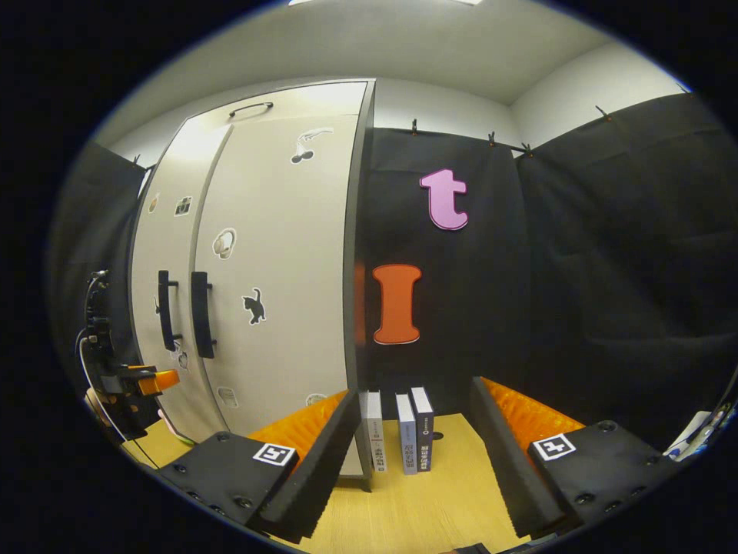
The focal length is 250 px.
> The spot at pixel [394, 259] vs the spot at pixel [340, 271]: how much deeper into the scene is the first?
approx. 51.1 centimeters
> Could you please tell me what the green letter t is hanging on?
The letter t is pink, on black cloth.
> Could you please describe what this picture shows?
A fisheye view past a gripper's two orange and black fingers shows a pale cabinet with stickers and dark handles, a few upright books on a light wooden surface, and black cloth hung with two colourful letter shapes.
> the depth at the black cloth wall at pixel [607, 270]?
approx. 54.2 centimeters
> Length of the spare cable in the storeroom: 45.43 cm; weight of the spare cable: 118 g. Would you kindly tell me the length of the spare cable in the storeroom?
The spare cable in the storeroom is 45.43 cm long.
